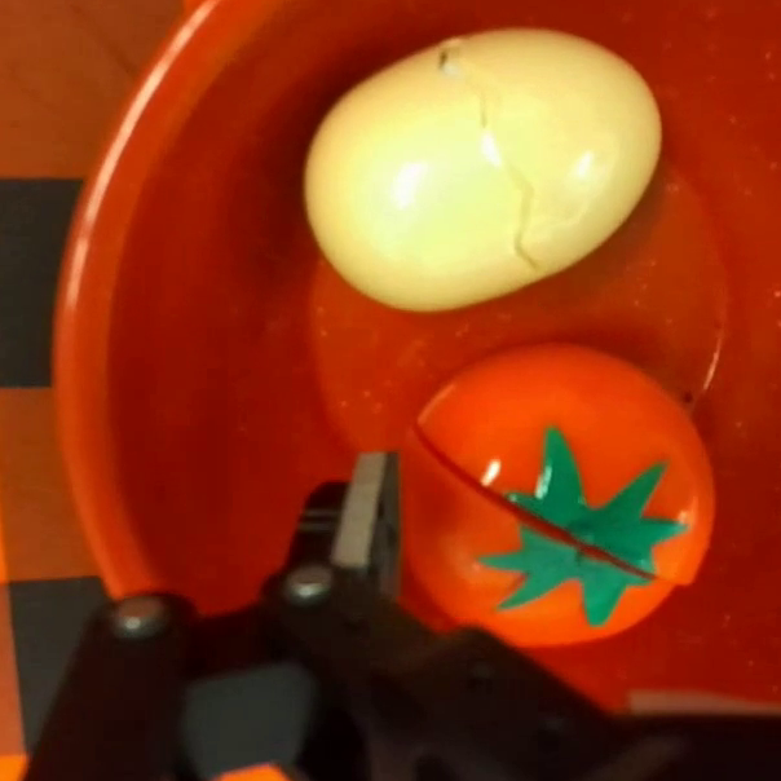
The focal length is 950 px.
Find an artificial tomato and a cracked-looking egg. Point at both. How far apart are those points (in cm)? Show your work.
Artificial tomato: pixel (579, 510), depth: about 16.8 cm
Cracked-looking egg: pixel (482, 171), depth: about 15.5 cm
Gap in the image plane: about 6.0 cm
Depth gap = 16.8 - 15.5 = 1.3 cm
Total distance = sqrt(gap in the image plane^2 + depth gap^2) = sqrt(6.0^2 + 1.3^2) = 6.1 cm
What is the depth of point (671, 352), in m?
0.211
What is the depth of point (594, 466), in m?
0.170
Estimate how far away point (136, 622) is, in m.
0.104
